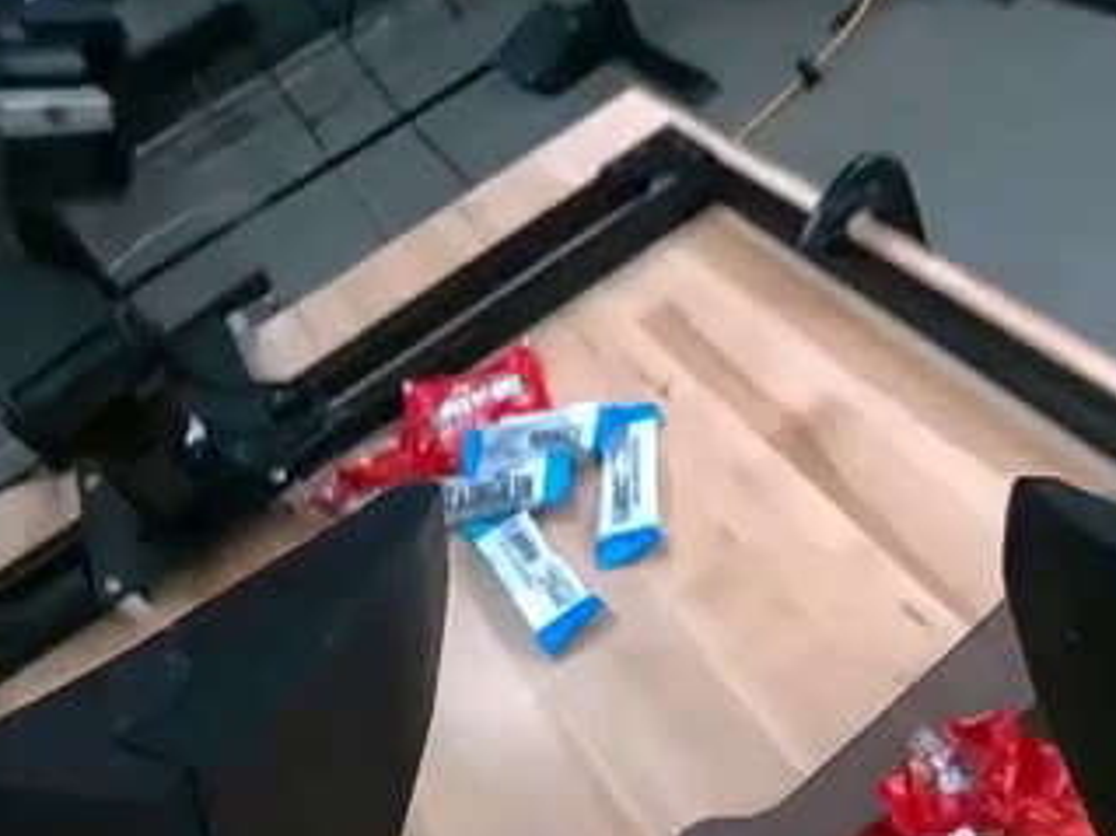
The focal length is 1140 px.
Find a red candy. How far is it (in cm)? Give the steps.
Location: (498, 390)
Edges: (400, 439), (546, 389)
Size in the image = sqrt((546 - 400)**2 + (439 - 389)**2) = 154 px
Real size ~ 8.7 cm
Distance = focal length * real size / size in the image = 1140 * 8.7 / 154 = 64.4 cm
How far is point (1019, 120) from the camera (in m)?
2.086
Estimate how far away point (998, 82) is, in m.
2.189
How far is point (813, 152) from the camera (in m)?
2.245
